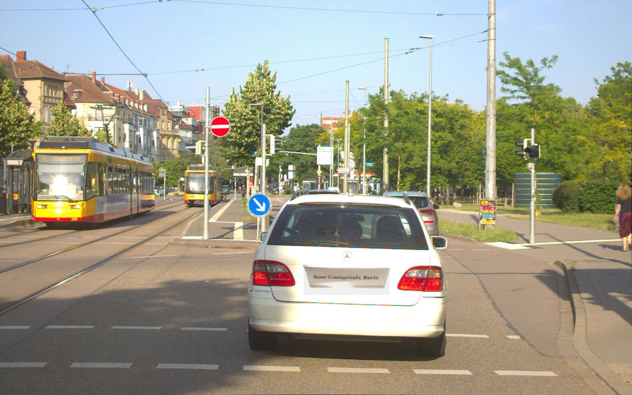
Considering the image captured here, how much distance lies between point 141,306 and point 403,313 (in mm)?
5860

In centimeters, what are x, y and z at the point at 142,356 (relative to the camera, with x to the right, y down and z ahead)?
(-151, 143, 991)

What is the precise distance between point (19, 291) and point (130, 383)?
26.3 feet

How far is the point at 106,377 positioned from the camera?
894 cm

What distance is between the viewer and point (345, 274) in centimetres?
970

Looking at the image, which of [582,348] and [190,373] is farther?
[582,348]

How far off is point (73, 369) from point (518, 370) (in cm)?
380

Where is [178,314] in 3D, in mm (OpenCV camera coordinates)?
(-1616, 1427, 13430)

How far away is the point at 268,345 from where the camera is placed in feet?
32.0

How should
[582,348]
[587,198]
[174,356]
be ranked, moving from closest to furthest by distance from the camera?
[174,356] < [582,348] < [587,198]

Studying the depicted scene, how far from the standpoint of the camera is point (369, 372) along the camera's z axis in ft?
31.0

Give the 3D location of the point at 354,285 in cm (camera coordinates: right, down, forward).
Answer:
(33, 74, 914)

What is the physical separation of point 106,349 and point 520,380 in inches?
146

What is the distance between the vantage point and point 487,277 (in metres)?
21.1

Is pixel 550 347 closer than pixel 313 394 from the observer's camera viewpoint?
No

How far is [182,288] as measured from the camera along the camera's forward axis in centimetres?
1687

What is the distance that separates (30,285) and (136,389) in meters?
9.35

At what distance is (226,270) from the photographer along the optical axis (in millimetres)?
20987

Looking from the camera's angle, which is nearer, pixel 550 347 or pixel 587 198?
pixel 550 347

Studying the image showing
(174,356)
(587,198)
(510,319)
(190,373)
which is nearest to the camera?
(190,373)

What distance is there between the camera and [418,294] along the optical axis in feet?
29.9

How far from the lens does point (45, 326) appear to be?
1201 centimetres

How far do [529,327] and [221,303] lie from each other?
4079mm
